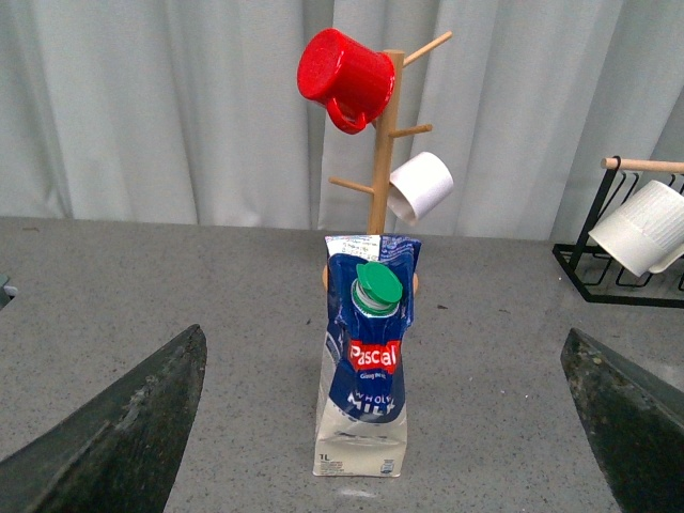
**What distance is pixel [407, 61] from the camera at? Report lengths in centimetres. Leave out the unit.**
44.2

**Compute the norm of the vector from the milk at [366, 358] to pixel [432, 493]. Report lengths in centimetres. Leave out the unit.**
17.3

**How far from the camera would you say the milk at [366, 358] is? Report lengths in centimetres. Leave out the unit.**
26.0

**From the camera, how far is pixel [47, 64]? Report lengths in centimetres. Leave out the unit.**
56.2

**How much further away from here is pixel [652, 266] than pixel [448, 412]? Report lengths in centimetres. Leave out the unit.**
12.8

**Pixel [432, 493] vs pixel [316, 356], which is nearer the lens?**
pixel [432, 493]

**Please give distance of pixel [644, 172] from pixel [47, 64]. Report lengths in centimetres. Leave out the unit.**
81.3

**So how far away from us is pixel [644, 172] in this picture? Report lengths in centimetres. Leave out the unit.**
57.1

